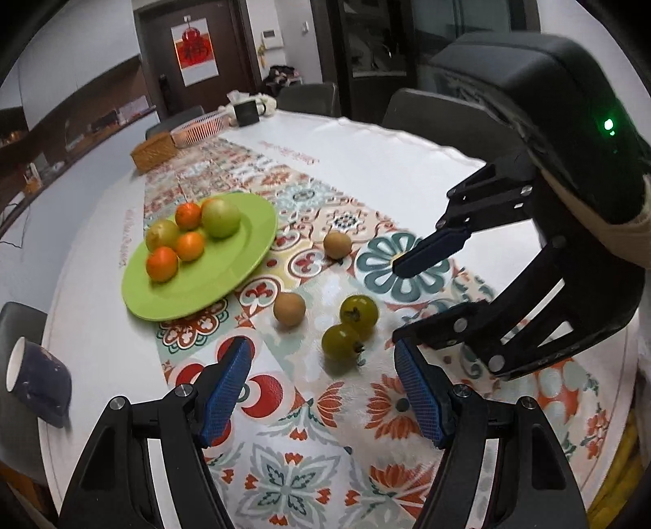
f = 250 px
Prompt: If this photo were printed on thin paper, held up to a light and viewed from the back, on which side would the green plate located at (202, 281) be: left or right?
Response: right

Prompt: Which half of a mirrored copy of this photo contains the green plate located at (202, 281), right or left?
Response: right

